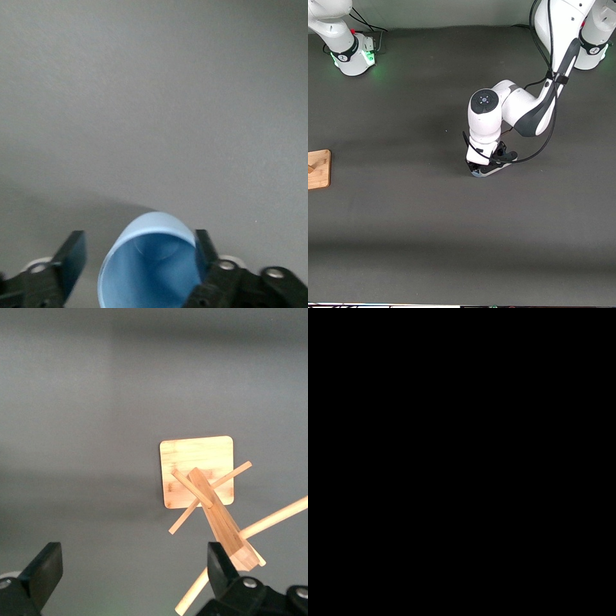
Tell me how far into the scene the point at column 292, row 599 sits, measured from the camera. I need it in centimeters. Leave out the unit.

9.5

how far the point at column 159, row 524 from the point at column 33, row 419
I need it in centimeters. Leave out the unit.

38.5

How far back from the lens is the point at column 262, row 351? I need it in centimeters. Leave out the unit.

52.5

